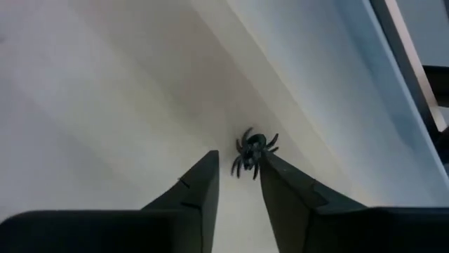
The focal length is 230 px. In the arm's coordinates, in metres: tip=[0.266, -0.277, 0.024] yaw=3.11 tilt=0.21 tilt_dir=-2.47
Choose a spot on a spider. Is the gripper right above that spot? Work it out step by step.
Spider: at (255, 145)
Spot straight below the gripper: (234, 146)
Gap right in the picture ≈ 0.013 m
Gap up in the picture ≈ 0.001 m
Picture right, in the arm's axes = (cos(yaw), sin(yaw)) = (cos(3.11), sin(3.11)) = (-1.000, 0.032)
Picture up, in the arm's axes = (-sin(yaw), cos(yaw)) = (-0.032, -1.000)
Move = gap right × picture right + gap up × picture up = 0.013 × (-1.000, 0.032) + 0.001 × (-0.032, -1.000) = (-0.013, -0.001) m
Goal = tip + move = (0.266, -0.277) + (-0.013, -0.001) = (0.253, -0.278) m
Length of the move = √((-0.013)² + (-0.001)²) = 0.013 m
Lined up (within 0.02 m)? 0.013 < 0.02, so yes
